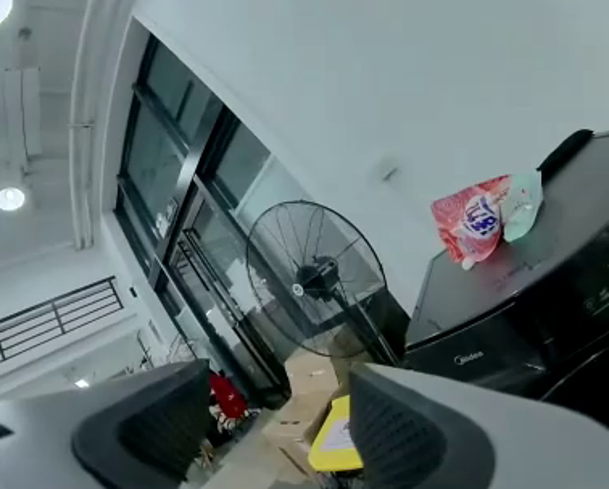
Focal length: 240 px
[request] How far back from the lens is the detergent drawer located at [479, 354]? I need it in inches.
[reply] Approximately 12.6 in
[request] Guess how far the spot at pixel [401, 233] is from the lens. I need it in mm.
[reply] Approximately 1125 mm
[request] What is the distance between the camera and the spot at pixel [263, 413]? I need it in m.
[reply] Approximately 2.655 m
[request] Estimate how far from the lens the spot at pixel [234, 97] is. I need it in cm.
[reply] Approximately 141.0 cm
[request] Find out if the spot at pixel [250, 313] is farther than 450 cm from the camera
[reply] No
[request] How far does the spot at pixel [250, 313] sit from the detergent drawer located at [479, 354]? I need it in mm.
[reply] Approximately 2423 mm
